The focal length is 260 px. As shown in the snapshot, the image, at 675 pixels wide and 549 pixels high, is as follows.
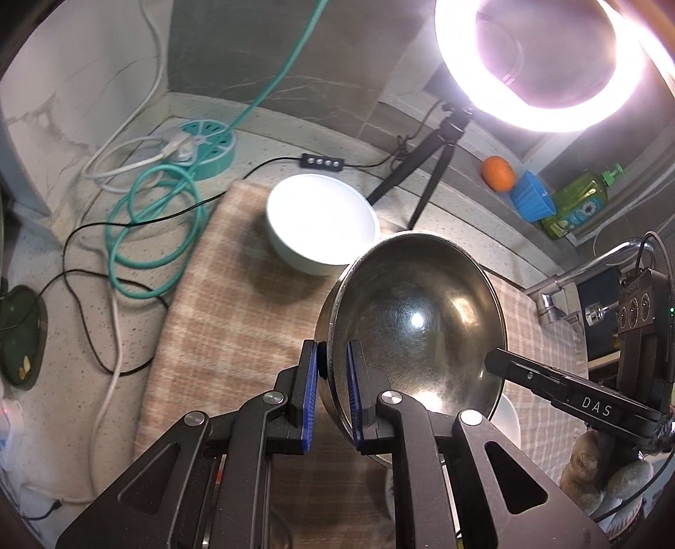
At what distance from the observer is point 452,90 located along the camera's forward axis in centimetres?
35.9

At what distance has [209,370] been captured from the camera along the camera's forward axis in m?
0.200

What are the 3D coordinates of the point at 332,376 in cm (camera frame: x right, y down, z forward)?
(0.0, 4.4, 11.3)

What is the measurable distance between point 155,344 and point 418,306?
0.247 meters

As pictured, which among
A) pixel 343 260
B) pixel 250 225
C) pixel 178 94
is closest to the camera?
pixel 343 260

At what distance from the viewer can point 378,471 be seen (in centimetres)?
20.9

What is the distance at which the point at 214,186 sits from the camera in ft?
1.018

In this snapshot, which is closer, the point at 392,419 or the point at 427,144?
the point at 392,419

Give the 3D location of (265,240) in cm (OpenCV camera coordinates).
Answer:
(-7.2, -4.2, 26.8)

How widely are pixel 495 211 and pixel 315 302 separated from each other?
1.410 feet

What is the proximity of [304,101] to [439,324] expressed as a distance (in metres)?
0.362

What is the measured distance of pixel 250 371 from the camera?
21.3 cm

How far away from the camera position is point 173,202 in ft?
0.915

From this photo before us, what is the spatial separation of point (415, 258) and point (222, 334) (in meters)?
0.174

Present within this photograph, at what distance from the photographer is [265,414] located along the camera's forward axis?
0.070 m

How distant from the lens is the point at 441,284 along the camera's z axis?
180 millimetres

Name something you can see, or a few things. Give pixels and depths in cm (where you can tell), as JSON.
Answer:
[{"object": "white bowl", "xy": [322, 223], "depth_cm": 23.6}, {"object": "ring light", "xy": [544, 63]}, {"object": "steel bowl", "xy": [411, 324], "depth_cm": 17.4}, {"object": "speckled stone desk", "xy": [54, 328]}]

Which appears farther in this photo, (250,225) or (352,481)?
(250,225)
